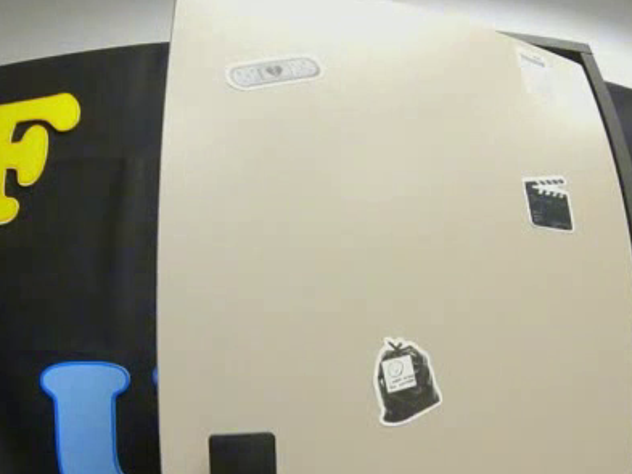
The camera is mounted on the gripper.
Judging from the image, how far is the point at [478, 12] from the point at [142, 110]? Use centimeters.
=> Around 77.3cm.
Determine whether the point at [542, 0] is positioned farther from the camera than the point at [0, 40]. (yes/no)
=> yes
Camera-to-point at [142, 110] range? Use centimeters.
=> About 85.0cm from the camera.
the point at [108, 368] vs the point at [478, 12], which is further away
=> the point at [478, 12]
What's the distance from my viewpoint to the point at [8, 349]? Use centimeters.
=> It's about 70.1cm away.
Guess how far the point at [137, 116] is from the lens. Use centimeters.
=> The camera is 84.6cm from the point at [137, 116].
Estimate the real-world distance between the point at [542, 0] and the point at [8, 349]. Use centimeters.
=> Estimated: 142.3cm.
